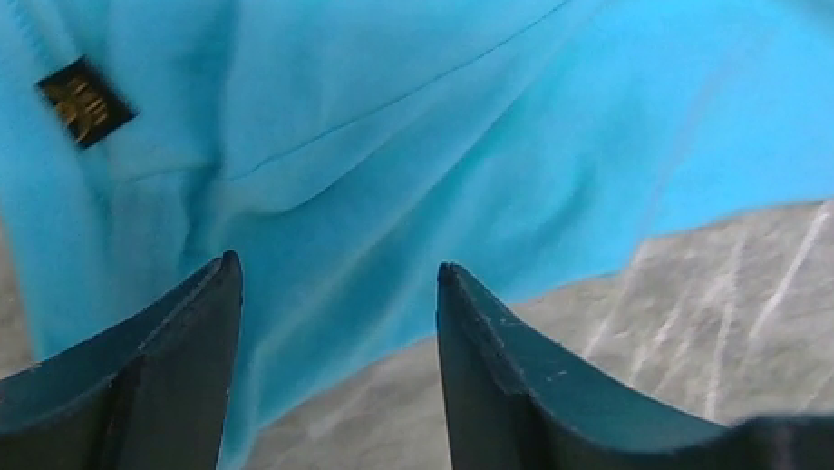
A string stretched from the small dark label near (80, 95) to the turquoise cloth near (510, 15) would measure 11cm.
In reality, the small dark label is 1cm wide.
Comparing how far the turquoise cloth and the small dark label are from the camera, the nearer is the small dark label.
